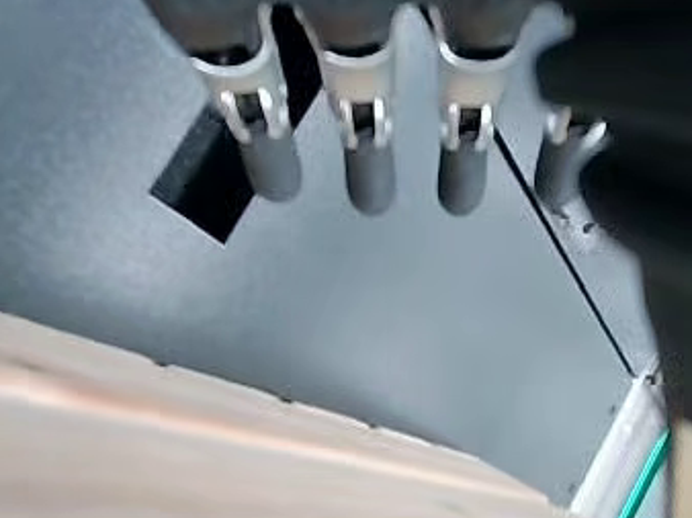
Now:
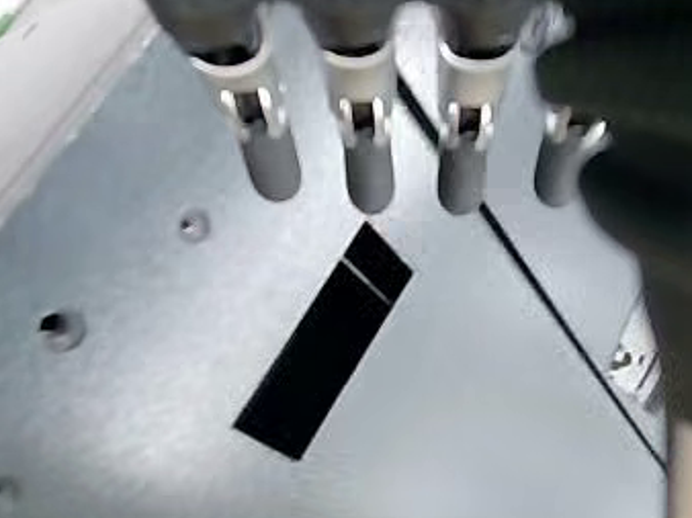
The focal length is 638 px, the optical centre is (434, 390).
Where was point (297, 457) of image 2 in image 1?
[221, 241]
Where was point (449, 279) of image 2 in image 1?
hidden
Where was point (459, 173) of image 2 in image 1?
on the gripper
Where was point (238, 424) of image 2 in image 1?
[154, 191]
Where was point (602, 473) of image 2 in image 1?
[533, 303]
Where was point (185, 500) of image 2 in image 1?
[104, 263]
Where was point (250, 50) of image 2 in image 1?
on the gripper
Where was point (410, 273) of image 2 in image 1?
hidden
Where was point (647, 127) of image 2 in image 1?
on the gripper
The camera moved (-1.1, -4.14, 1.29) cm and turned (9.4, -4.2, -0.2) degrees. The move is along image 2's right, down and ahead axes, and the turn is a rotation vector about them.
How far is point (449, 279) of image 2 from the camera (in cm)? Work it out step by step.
In image 1: hidden, so can't triangulate
Depth by eye ≈ 26.9 cm
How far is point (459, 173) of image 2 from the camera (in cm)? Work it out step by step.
In image 1: it moves with the camera, so can't triangulate
Depth by eye ≈ 17.0 cm
